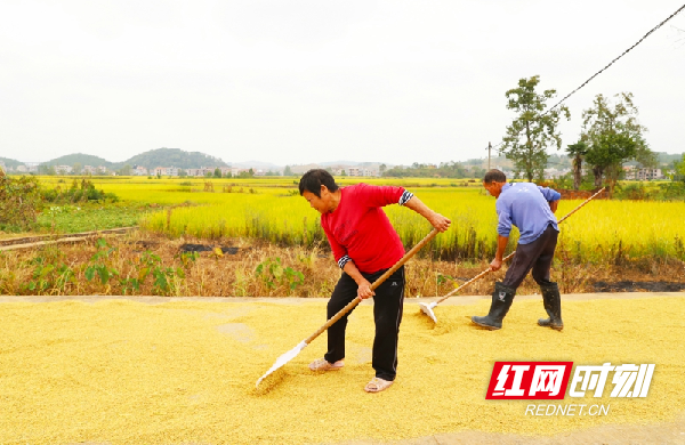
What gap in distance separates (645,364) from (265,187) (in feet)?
94.1

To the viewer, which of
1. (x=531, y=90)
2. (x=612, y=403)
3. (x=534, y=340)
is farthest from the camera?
(x=531, y=90)

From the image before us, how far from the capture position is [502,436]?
1862mm

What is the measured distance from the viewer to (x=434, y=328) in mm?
3316

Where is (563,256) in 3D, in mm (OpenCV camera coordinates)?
(2730, 416, 5777)

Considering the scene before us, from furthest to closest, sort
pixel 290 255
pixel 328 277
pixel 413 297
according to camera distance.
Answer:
pixel 290 255, pixel 328 277, pixel 413 297

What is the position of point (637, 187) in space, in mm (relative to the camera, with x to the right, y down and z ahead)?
(13038, -1538, 20656)

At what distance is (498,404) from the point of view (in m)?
2.15

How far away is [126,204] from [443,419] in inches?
704

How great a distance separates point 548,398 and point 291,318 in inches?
74.4

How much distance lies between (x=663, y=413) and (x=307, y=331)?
2.05 metres

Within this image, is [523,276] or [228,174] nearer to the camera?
[523,276]

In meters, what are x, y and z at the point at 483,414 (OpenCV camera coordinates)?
(0.61, 0.84, 2.04)

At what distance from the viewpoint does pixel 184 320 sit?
3.45m

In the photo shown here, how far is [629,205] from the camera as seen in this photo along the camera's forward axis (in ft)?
33.6

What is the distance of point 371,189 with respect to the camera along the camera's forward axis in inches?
89.2

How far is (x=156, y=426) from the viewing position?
196 cm

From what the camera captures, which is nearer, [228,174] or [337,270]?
[337,270]

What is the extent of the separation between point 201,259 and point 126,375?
399cm

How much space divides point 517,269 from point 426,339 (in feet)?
2.76

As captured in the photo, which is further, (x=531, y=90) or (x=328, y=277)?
(x=531, y=90)

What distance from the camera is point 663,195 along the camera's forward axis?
1831 cm

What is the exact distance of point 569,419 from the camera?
6.61 ft
